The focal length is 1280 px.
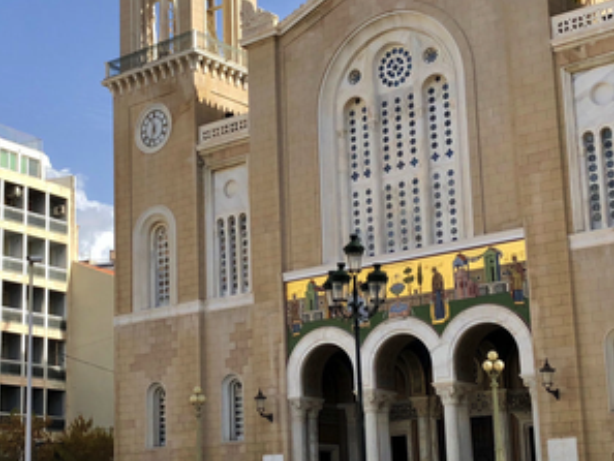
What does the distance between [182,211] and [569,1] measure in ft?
46.5

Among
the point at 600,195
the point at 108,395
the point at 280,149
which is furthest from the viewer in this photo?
the point at 108,395

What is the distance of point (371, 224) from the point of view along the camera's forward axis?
36.5 m

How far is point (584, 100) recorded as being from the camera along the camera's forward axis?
107ft

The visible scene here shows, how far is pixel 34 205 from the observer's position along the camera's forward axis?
66.8 m

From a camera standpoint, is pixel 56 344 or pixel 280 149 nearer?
pixel 280 149

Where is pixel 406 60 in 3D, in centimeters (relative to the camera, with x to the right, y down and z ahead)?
(284, -487, 3689)

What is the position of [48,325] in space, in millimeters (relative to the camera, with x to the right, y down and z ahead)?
(-13220, 4865, 65372)

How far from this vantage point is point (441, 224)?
3512 cm

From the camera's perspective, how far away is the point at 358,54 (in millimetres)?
37908

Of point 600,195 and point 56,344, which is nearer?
point 600,195

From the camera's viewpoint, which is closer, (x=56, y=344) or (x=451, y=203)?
(x=451, y=203)

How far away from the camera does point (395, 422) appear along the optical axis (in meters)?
38.6

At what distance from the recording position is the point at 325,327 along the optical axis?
3671 cm

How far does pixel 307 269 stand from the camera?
3753cm

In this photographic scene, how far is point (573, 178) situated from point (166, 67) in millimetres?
15981

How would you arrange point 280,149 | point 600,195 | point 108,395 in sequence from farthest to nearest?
point 108,395 > point 280,149 > point 600,195

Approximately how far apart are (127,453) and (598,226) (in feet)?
58.0

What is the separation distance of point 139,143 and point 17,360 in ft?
77.4

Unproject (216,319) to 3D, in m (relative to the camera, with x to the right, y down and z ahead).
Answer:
(-2.84, 2.76, 39.99)

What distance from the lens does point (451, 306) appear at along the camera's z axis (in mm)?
34278

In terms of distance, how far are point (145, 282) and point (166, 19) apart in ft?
31.7

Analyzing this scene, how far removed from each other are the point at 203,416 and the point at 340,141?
9.45 metres
